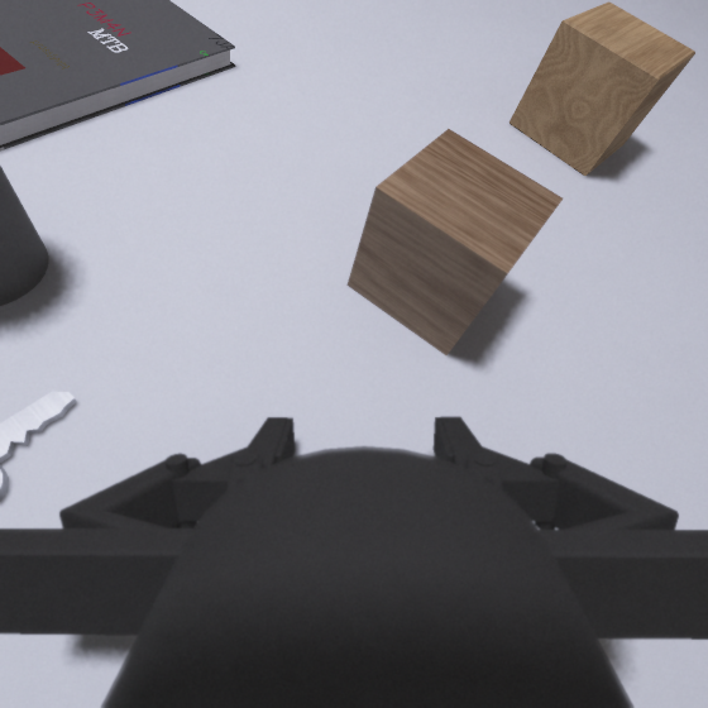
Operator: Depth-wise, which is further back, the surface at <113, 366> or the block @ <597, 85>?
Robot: the block @ <597, 85>
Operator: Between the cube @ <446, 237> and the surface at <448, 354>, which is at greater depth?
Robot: the surface at <448, 354>
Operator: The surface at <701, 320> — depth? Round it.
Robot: 20 cm
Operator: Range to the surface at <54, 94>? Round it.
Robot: 17 cm
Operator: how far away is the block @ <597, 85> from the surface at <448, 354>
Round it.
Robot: 16 cm
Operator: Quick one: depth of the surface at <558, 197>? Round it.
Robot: 14 cm
